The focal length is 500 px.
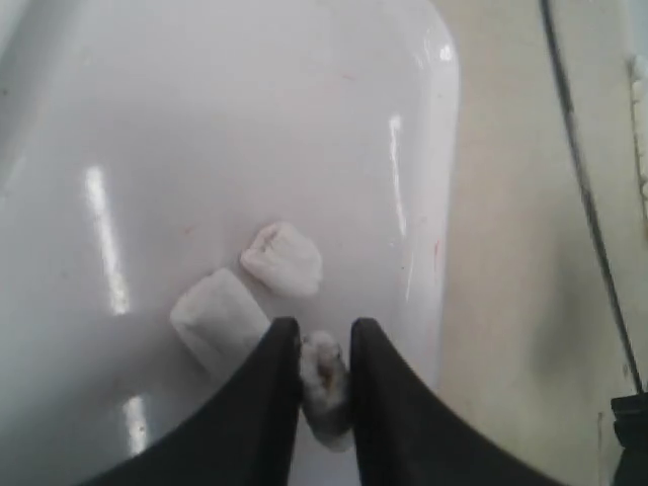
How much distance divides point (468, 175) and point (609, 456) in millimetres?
292

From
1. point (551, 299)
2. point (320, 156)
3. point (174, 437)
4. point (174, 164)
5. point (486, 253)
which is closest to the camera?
point (174, 437)

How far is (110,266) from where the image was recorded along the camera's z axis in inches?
4.94

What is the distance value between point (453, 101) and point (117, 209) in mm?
189

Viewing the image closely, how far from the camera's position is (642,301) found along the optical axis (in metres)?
0.569

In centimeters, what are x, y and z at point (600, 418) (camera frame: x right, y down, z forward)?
(22.5, 16.1, 40.8)

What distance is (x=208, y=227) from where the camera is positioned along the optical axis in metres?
0.148

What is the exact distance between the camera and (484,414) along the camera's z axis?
265mm

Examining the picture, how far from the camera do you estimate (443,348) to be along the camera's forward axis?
244 mm

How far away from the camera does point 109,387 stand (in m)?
0.122

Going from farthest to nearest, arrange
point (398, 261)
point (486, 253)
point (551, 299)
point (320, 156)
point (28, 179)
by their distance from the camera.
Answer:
point (551, 299)
point (486, 253)
point (398, 261)
point (320, 156)
point (28, 179)

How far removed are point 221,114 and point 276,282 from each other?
0.185 feet

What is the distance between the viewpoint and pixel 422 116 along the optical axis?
250mm

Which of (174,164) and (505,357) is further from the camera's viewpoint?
(505,357)

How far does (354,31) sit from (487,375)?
0.626ft

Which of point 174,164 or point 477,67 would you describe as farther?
point 477,67

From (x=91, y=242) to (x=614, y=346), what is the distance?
48.1 cm

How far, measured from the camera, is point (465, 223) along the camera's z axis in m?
0.277

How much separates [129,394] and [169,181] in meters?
0.057

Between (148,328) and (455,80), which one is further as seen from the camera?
(455,80)

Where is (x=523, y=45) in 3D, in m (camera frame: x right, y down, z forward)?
(0.153, -0.133, 0.382)

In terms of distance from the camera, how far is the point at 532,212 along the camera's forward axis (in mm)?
352

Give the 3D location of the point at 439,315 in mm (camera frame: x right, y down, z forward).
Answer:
(53, 43, 228)
